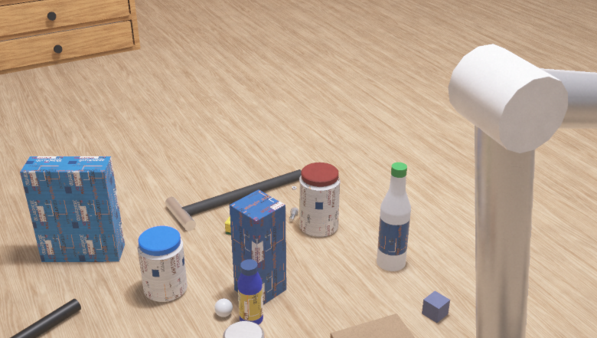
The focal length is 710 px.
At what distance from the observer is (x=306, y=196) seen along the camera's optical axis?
1.482m

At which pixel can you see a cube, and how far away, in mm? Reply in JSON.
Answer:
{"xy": [435, 306], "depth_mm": 1290}

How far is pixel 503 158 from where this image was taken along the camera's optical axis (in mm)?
773

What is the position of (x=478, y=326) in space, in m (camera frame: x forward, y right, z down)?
(0.958, 0.246, 0.215)

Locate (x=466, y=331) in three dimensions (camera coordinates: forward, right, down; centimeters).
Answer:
(128.5, 30.7, 29.7)

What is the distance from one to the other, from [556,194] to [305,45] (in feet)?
3.683

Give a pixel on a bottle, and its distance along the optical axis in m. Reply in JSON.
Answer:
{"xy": [394, 222], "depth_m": 1.370}

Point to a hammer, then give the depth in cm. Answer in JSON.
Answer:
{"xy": [225, 198], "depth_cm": 162.3}

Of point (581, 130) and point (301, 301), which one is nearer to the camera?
point (301, 301)

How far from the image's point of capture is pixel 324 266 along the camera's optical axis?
56.93 inches

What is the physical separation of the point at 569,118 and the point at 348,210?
2.834ft

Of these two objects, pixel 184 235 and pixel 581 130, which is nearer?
pixel 184 235

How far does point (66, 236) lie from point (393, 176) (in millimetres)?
663

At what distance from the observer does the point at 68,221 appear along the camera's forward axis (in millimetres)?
1405

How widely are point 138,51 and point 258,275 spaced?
1.406 meters

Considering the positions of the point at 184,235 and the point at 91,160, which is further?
the point at 184,235

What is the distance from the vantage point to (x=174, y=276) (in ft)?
4.356

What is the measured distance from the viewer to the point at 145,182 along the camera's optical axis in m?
1.723

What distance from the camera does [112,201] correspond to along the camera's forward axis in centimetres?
140.3

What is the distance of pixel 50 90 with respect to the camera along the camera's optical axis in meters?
2.173
